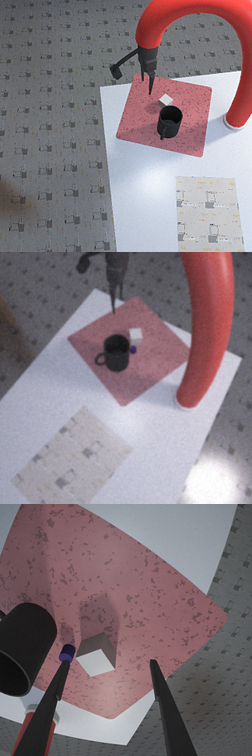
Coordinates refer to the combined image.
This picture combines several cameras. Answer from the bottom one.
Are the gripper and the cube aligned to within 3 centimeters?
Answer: Nope.
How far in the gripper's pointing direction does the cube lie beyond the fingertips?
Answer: 8.1 centimeters.
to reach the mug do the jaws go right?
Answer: Nope.
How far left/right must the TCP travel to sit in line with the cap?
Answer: 7.0 centimeters to the left.
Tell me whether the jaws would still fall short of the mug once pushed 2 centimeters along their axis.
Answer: Yep.
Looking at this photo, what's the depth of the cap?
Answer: 27.3 centimeters.
